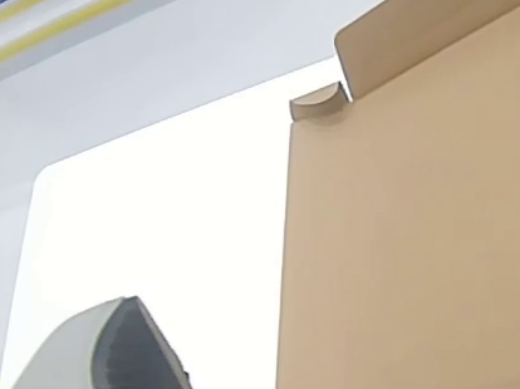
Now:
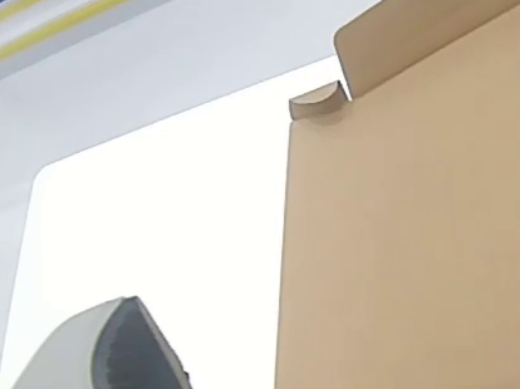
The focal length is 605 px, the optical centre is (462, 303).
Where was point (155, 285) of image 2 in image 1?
[154, 285]
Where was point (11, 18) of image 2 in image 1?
[12, 19]
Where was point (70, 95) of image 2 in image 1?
[71, 96]
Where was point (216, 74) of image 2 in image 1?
[217, 75]
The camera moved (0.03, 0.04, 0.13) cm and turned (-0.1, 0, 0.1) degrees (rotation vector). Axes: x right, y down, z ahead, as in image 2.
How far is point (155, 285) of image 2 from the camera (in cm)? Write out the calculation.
In image 1: (154, 285)
Lens distortion: too large to triangulate
Depth by eye ≈ 52.7 cm
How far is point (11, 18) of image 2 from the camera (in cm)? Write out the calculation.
In image 1: (12, 19)
Lens distortion: too large to triangulate
Depth by eye ≈ 247.5 cm
